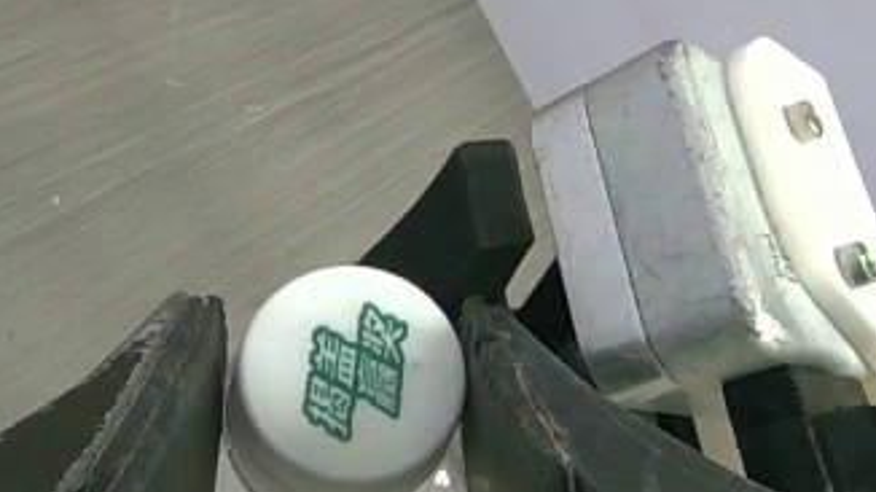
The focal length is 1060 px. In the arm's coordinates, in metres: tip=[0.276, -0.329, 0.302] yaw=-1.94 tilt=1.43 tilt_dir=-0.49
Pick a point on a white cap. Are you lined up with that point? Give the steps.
White cap: pixel (350, 377)
Going straight down, the gripper lands at: (338, 325)
Gap right in the image ≈ -0.007 m
Gap up in the image ≈ -0.012 m
Image right, in the arm's axes = (cos(yaw), sin(yaw)) = (cos(-1.94), sin(-1.94)) = (-0.361, -0.933)
Image up, in the arm's axes = (-sin(yaw), cos(yaw)) = (0.933, -0.361)
Move = gap right · image right + gap up · image up = -0.007 · (-0.361, -0.933) + (-0.012) · (0.933, -0.361) = (-0.009, 0.011) m
New position = tip + move = (0.276, -0.329) + (-0.009, 0.011) = (0.267, -0.318) m
Length of the move = √((-0.009)² + 0.011²) = 0.014 m
Lined up (within 0.02 m)? 0.014 < 0.02, so yes
